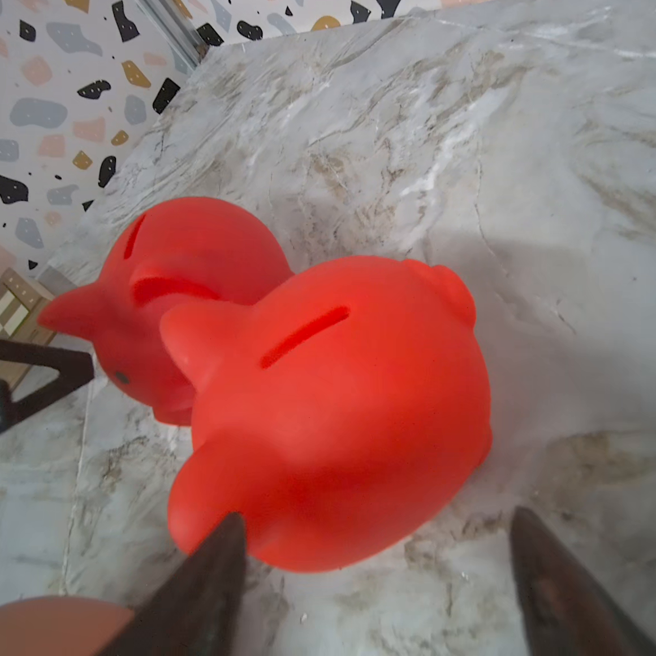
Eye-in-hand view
Reaching the peach piggy bank located at (31,624) means the fingers travel 14.1 cm left, 8.6 cm down and 2.1 cm forward.
